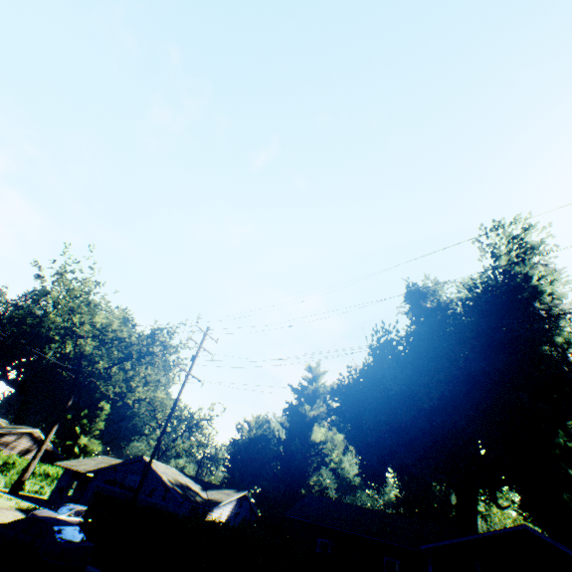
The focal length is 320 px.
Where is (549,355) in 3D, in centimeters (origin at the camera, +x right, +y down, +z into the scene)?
(1987, 526, 2388)

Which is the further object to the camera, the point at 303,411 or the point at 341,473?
the point at 341,473

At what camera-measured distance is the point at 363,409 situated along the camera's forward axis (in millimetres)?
33851

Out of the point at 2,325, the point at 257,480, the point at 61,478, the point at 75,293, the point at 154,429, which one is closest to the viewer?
the point at 61,478

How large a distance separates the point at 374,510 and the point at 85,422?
189ft

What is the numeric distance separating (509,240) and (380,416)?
20.3m

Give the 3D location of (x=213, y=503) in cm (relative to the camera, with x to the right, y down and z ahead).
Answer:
(-658, 1984, 2909)

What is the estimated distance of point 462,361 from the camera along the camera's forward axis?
26.9 m

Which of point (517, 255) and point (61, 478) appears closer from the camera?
point (517, 255)

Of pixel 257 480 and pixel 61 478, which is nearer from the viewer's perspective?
pixel 61 478

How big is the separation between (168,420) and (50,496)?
31999mm

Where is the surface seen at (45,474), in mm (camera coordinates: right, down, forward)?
(-30419, 23813, 40556)

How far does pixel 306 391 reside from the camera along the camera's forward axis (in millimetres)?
46297

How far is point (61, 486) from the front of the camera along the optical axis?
3558cm

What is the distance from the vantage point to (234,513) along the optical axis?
107ft

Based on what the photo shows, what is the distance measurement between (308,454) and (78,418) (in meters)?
50.4

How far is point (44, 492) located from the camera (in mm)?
40472

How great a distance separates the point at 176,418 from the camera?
5900cm

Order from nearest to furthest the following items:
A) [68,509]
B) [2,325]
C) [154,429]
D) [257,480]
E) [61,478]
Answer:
[68,509], [61,478], [257,480], [2,325], [154,429]

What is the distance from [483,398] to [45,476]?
50671mm

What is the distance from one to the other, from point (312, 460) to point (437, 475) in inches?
764

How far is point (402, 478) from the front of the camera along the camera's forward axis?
102 ft

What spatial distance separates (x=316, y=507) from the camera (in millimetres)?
27846
